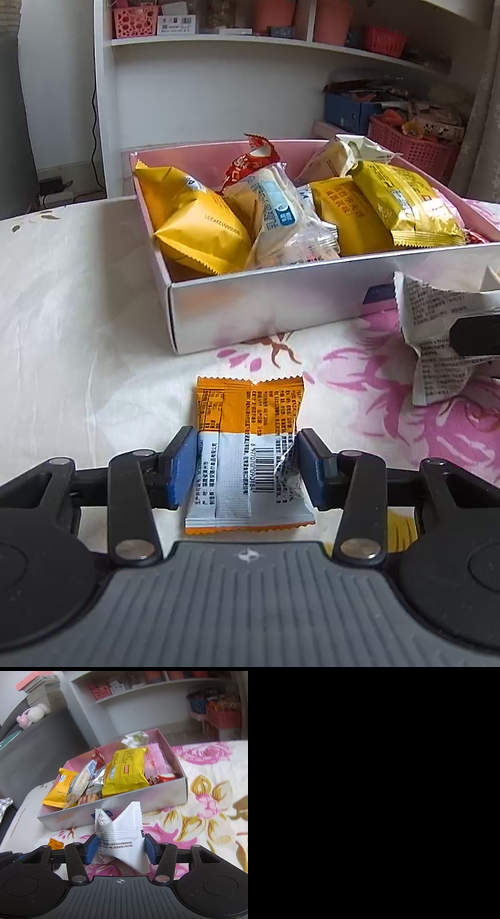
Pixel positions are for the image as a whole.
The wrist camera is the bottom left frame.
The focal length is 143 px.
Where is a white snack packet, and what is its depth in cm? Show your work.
Location: (121, 831)
Opposite edges: (99, 843), (143, 836)
Apparent span = sqrt((143 - 99)^2 + (843 - 836)^2) = 45 px
Real span ≈ 4.2 cm
Depth = focal length * real span / apparent span = 143 * 4.2 / 45 = 13.3 cm
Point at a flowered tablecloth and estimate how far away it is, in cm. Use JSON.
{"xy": [226, 804], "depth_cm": 15.9}
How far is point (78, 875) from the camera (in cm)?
5.9
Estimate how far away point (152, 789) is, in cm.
16.9
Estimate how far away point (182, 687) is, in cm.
70.6
